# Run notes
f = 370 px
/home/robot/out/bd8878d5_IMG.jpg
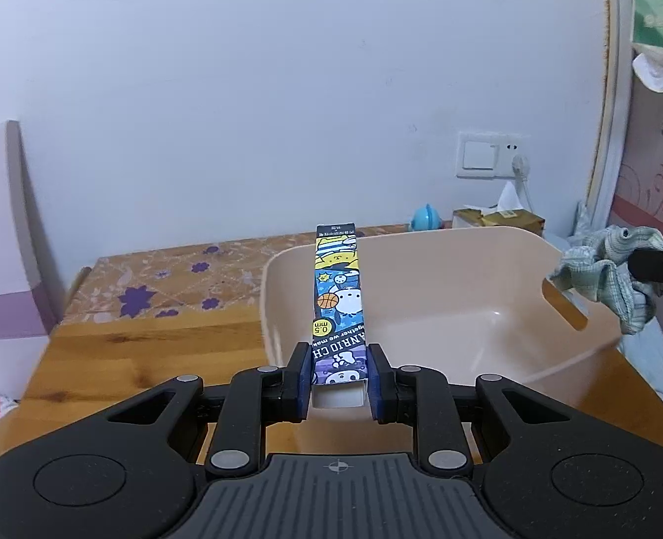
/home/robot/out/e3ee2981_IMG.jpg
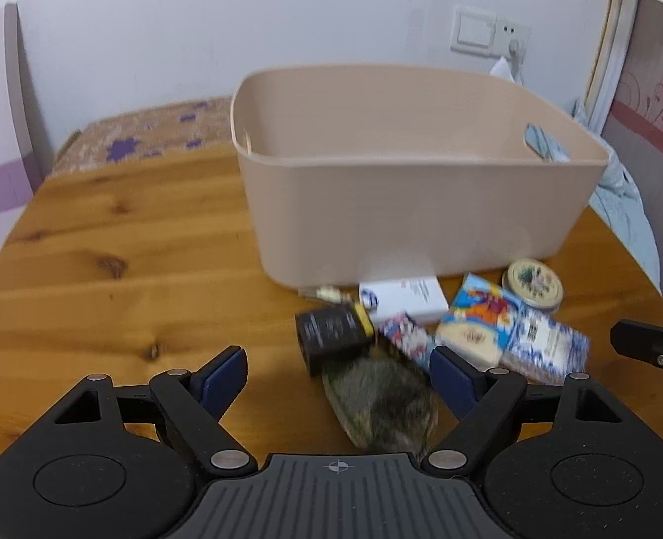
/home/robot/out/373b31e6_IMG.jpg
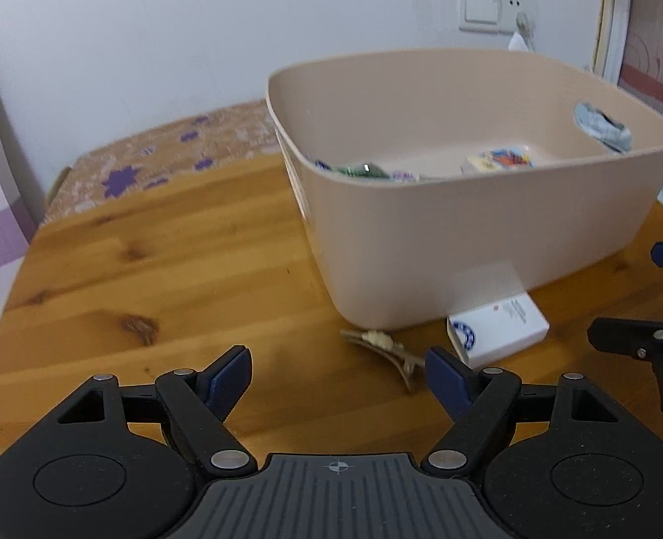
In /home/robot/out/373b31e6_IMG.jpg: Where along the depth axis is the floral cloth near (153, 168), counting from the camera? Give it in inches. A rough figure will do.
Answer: Its depth is about 16 inches.
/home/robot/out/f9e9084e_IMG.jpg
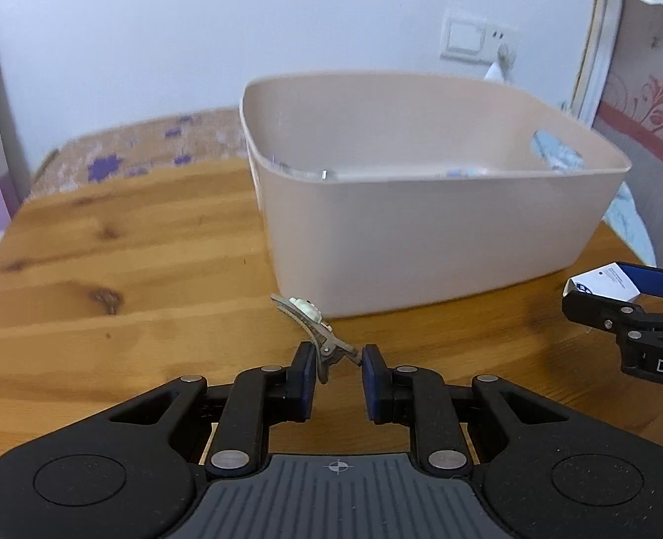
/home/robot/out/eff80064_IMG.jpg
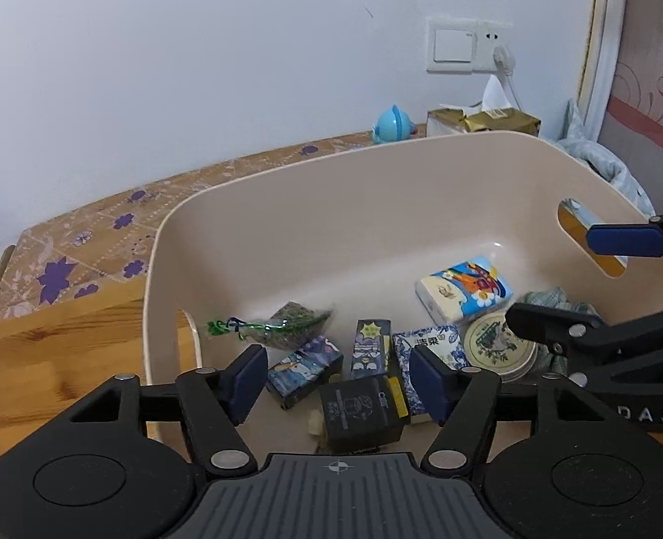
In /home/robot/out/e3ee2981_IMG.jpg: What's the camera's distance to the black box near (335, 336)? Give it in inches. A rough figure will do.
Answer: Roughly 9 inches.
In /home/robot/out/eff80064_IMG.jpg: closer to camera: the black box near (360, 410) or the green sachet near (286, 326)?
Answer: the black box
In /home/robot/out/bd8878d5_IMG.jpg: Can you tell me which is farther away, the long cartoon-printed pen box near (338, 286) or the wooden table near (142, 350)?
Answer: The more distant is the wooden table.
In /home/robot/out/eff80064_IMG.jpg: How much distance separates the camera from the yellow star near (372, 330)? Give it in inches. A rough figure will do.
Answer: Somewhere near 10 inches.
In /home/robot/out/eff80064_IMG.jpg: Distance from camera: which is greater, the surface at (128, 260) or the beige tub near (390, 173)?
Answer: The surface at (128, 260), it's more distant.
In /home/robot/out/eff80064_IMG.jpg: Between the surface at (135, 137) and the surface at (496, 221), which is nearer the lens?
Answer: The surface at (496, 221) sits closer.
